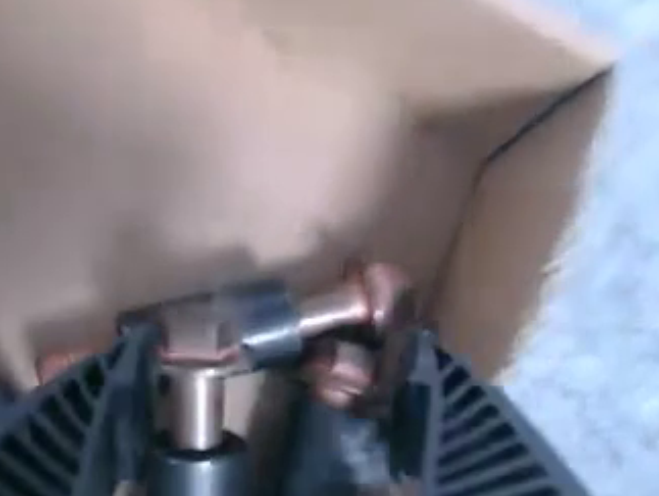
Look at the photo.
Operator: How far from the camera would you say the point at <360, 213> is (centimeters)? Answer in JSON.
Robot: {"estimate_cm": 21.5}
Operator: How far away does the point at <239, 403> sit from the point where this was shot (centimeters)? Answer in JSON.
Robot: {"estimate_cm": 19.9}
Operator: please estimate depth for the point at <323, 5>
Use centimeters. Answer in JSON.
Robot: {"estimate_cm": 19.3}
Operator: What's the distance to the point at <43, 117> from the camera position (centimeters)? Answer in JSON.
Robot: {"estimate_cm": 19.9}
Operator: For this image, determine the depth of the point at <435, 123>. Use centimeters. Answer in JSON.
Robot: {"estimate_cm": 21.9}
